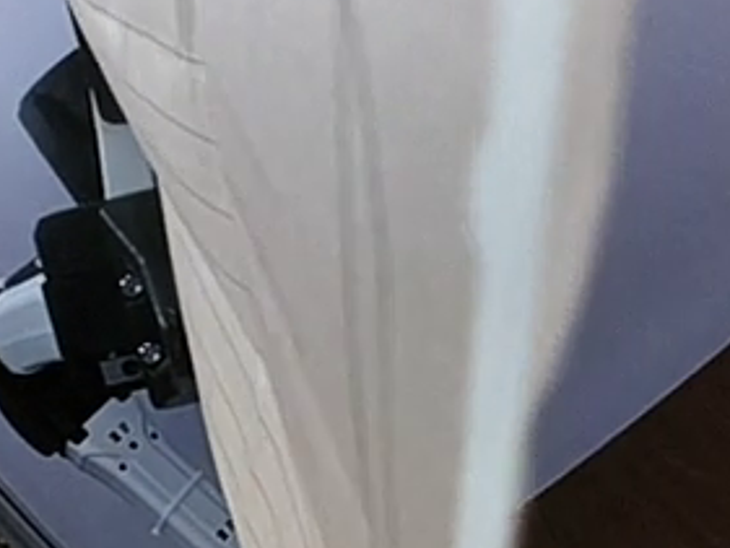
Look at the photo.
Quick one: depth of the spot at pixel (151, 515) in centimetres?
Answer:
60.3
How far away from the viewer does the spot at pixel (614, 359) sit in centimetres?
Answer:
82.6
distance camera the spot at pixel (640, 271)
Answer in centimetres.
Answer:
82.6
